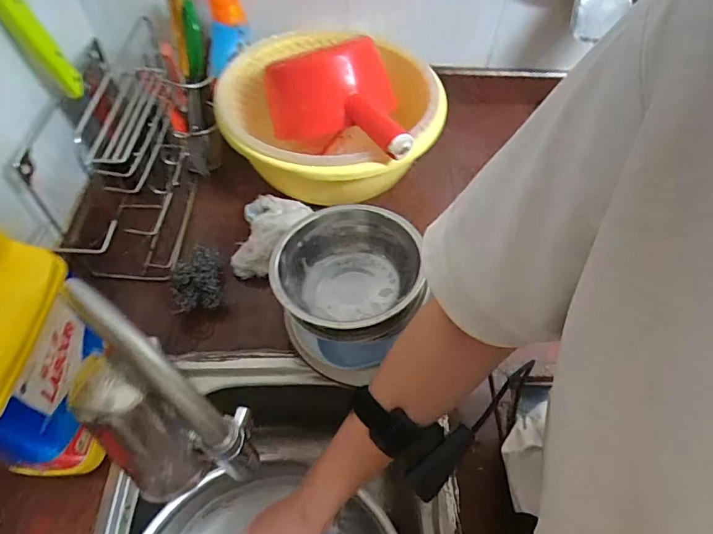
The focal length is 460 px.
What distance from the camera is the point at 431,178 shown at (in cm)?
74.5

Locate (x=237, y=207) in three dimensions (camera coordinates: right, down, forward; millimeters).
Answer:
(-199, -99, 775)

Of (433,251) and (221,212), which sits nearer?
(433,251)

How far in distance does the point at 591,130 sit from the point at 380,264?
31.7 centimetres

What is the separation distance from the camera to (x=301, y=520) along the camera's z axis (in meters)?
0.390

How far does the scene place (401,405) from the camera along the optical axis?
38.0 centimetres

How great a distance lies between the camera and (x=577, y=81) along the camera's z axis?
0.243m

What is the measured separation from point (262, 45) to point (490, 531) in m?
0.707

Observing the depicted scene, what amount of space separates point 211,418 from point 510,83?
0.785 metres

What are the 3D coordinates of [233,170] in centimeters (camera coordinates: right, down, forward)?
(-22.1, -17.2, 83.1)

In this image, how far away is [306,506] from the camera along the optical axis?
1.278ft

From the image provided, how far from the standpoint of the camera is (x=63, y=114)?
1.857ft

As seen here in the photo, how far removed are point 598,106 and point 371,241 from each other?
31.8 centimetres

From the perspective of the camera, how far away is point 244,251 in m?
0.617

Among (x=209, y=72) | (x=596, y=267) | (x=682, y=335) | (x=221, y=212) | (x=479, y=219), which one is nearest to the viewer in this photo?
(x=682, y=335)

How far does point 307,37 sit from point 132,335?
59.3 centimetres

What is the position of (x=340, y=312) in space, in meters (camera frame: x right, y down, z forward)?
(-0.017, 0.048, 0.491)

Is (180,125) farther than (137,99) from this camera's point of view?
Yes

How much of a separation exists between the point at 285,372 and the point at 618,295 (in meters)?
0.399

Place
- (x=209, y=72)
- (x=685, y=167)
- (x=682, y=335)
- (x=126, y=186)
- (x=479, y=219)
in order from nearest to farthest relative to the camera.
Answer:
(x=685, y=167) < (x=682, y=335) < (x=479, y=219) < (x=126, y=186) < (x=209, y=72)

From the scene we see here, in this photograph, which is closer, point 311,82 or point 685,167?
point 685,167

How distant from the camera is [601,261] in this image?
0.762ft

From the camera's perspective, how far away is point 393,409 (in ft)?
1.243
